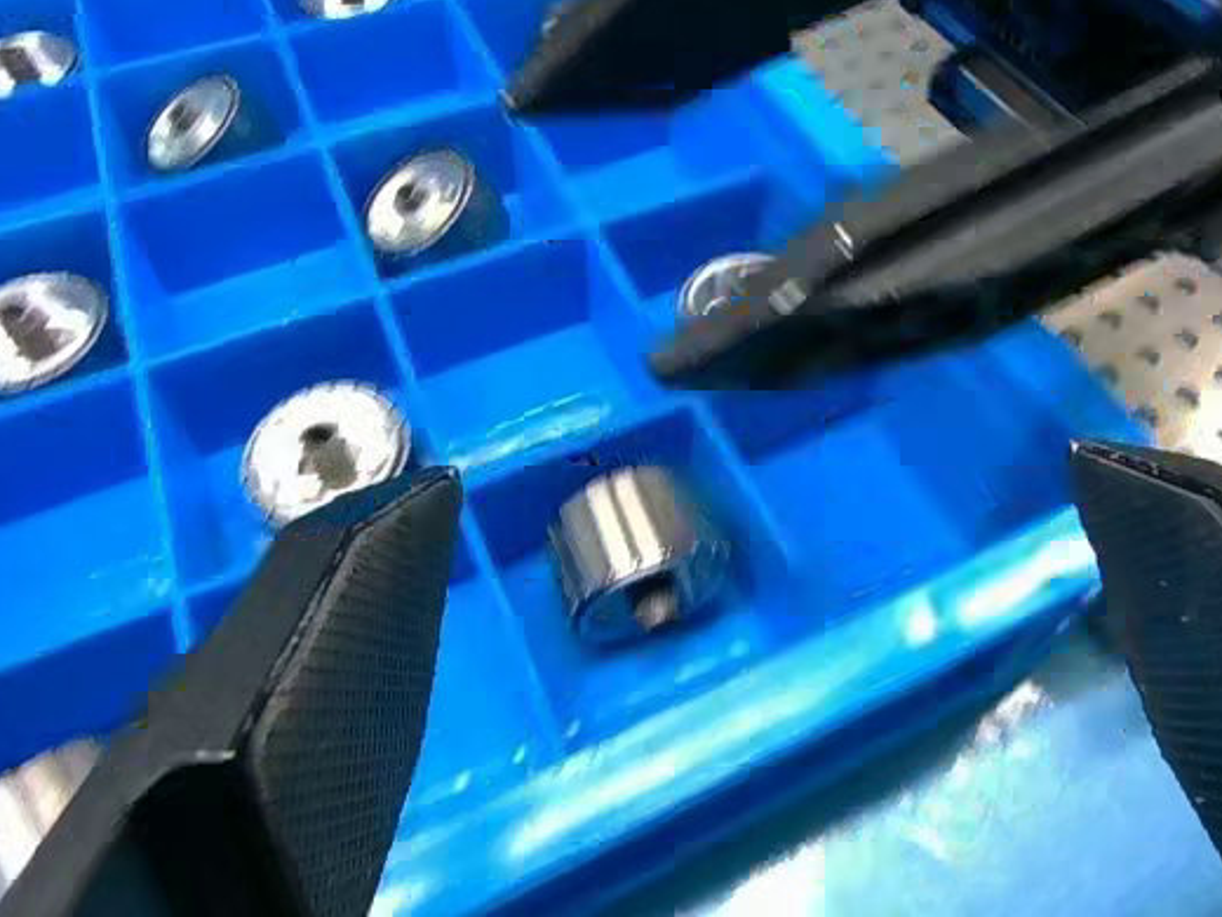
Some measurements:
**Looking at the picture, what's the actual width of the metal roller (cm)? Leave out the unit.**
4

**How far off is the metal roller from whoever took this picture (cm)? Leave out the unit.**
20

